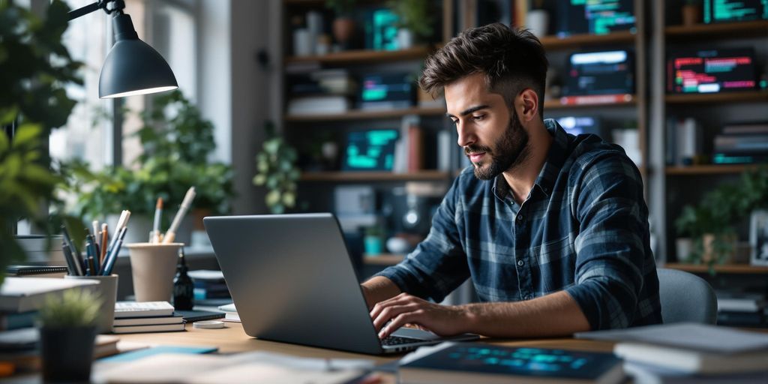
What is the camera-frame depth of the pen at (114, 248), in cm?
139.5
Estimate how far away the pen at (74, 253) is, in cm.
137.2
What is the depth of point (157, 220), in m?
1.763
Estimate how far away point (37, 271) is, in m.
1.422
